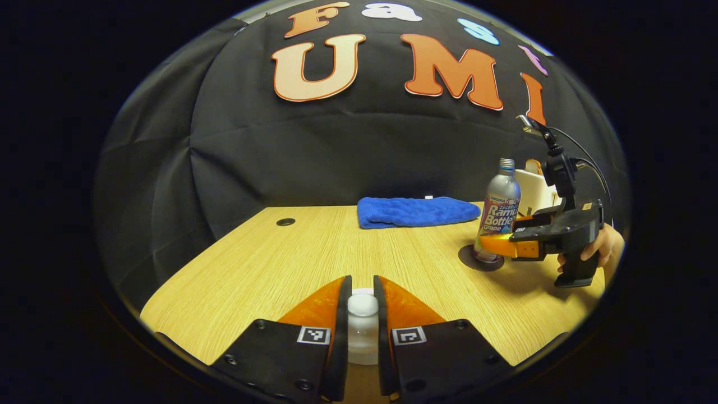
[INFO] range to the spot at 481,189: 55.7 cm
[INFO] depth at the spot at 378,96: 43.9 cm
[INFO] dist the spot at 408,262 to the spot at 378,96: 50.7 cm
